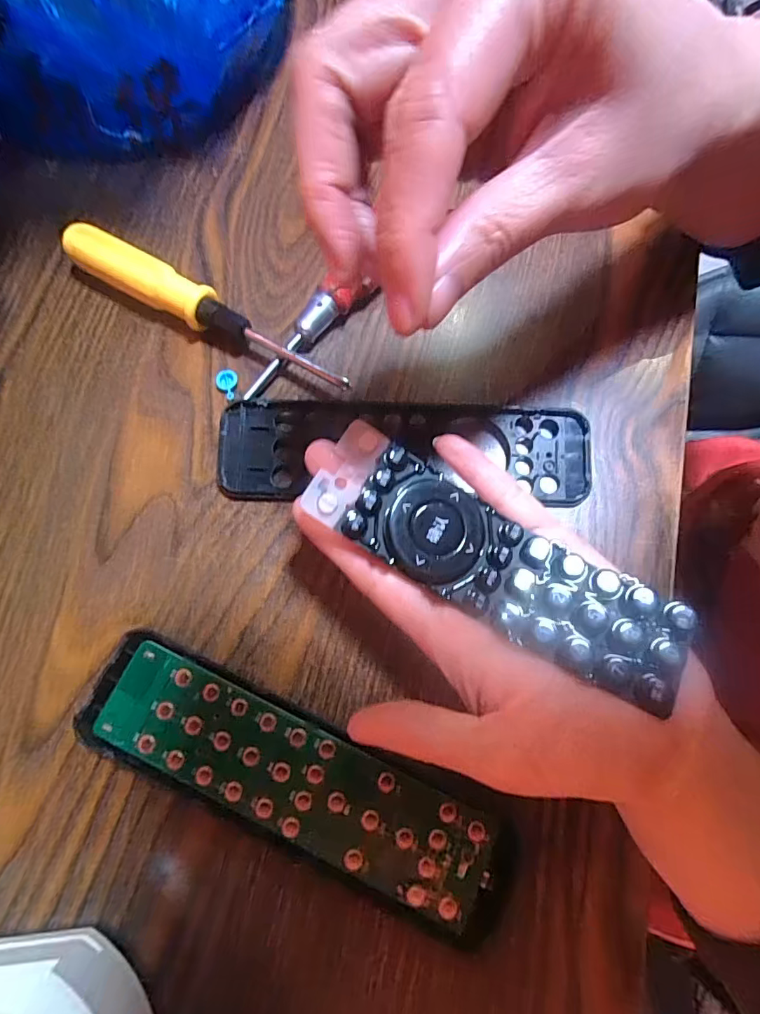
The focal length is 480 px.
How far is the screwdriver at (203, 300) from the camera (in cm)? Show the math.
Edges: (62, 235), (350, 387)
Physical size across the view ~ 15.6 cm
Size in the image = sqrt((350 - 62)**2 + (387 - 235)**2) = 326 px
Distance from the camera = focal length * physical size / size in the image = 480 * 15.6 / 326 = 23.0 cm
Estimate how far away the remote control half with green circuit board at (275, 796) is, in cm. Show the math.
Edges: (101, 672), (507, 893)
Physical size across the view ~ 17.4 cm
Size in the image = sqrt((507 - 101)**2 + (893 - 672)**2) = 462 px
Distance from the camera = focal length * physical size / size in the image = 480 * 17.4 / 462 = 18.1 cm
